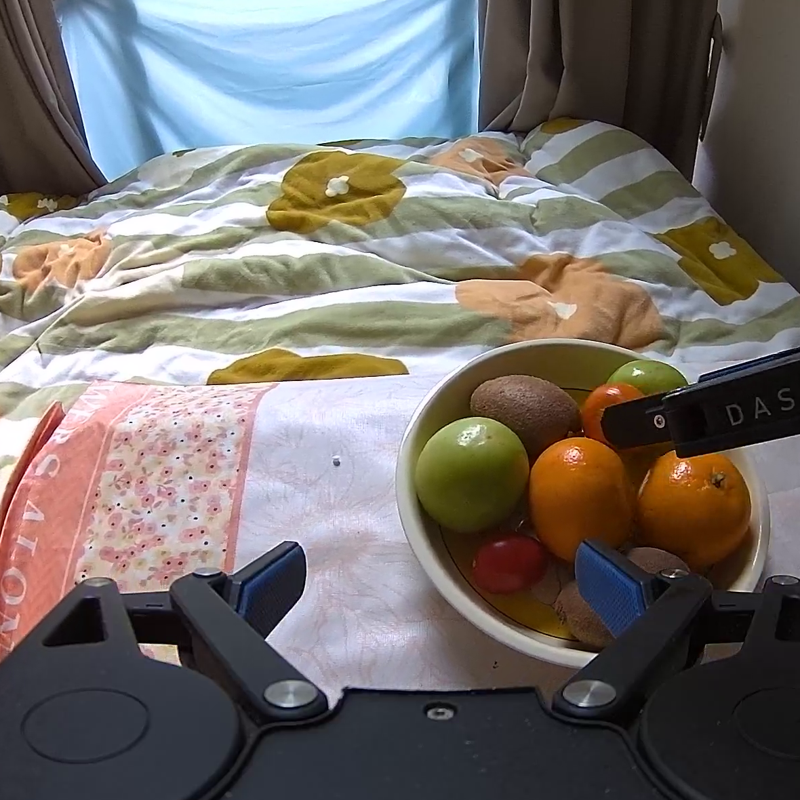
The way the red tomato @ x=509, y=561 must go, vertically in the frame, to land at the whole kiwi is up.
The side of the image the pale cloth @ x=340, y=506 must move toward to reach the whole kiwi is the right.
Moving the pale cloth @ x=340, y=506 over to the red tomato @ x=509, y=561 requires a horizontal shift in the frame to the right.
